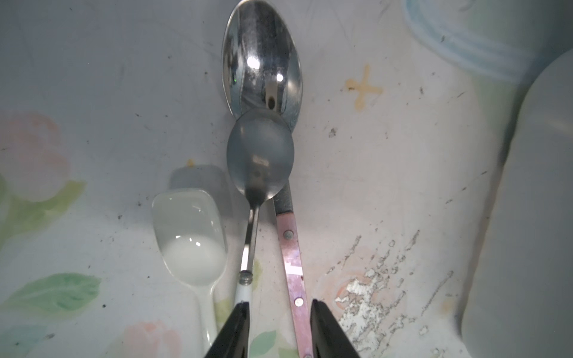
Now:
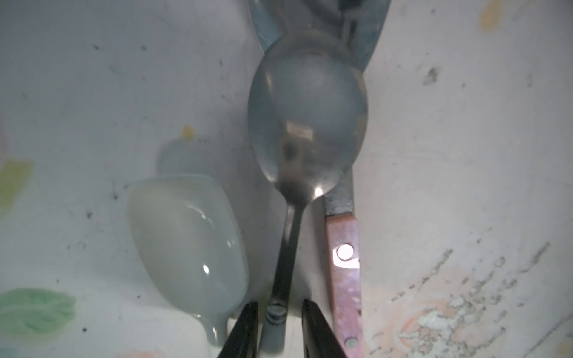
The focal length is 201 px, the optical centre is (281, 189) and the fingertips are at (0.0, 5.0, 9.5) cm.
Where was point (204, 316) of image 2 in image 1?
[196, 289]
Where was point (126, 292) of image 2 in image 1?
[139, 274]
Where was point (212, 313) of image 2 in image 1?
[202, 285]
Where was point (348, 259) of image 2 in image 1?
[290, 240]
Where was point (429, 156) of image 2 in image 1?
[337, 177]
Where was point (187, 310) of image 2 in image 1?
[185, 282]
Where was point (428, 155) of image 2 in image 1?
[337, 176]
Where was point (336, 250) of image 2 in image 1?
[283, 234]
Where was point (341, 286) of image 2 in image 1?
[288, 259]
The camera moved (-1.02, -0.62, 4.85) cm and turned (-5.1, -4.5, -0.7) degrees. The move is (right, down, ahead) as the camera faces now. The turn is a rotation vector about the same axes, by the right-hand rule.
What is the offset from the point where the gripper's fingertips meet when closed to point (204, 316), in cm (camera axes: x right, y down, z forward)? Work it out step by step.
In image 1: (196, 289)
Lens distortion: small
Corrected for the turn = (196, 289) rotated by (5.1, 4.5, 0.7) degrees = (216, 264)
Parallax in y = 264 - 316 = -52 px
Pixels from centre = 264 - 189 = 75 px
Depth = (focal length * move down - pixels from centre * move ahead) / parallax = (201 * (-0.62) - 75 * 4.85) / (-52) = (-124.62 - 363.75) / (-52) = -488.37 / (-52) = 9.4 cm
Right of the camera ≈ -3.6 cm
Down from the camera ≈ 5.6 cm
From the fingertips = (right, down, depth) - fingertips = (-3.6, 5.6, 9.4) - (0.0, 5.0, 9.5) = (-3.6, 0.6, -0.1) cm
Between the fingers? maybe
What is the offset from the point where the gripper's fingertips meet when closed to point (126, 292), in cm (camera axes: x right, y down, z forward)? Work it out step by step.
In image 1: (139, 274)
Lens distortion: small
Corrected for the turn = (139, 274) rotated by (5.1, 4.5, 0.7) degrees = (165, 249)
Parallax in y = 249 - 292 = -43 px
Pixels from centre = 249 - 189 = 60 px
Depth = (focal length * move down - pixels from centre * move ahead) / parallax = (201 * (-0.62) - 60 * 4.85) / (-43) = (-124.62 - 291) / (-43) = -415.62 / (-43) = 9.7 cm
Right of the camera ≈ -7.5 cm
Down from the camera ≈ 4.6 cm
From the fingertips = (right, down, depth) - fingertips = (-7.5, 4.6, 9.7) - (0.0, 5.0, 9.5) = (-7.5, -0.4, 0.2) cm
Between the fingers? no
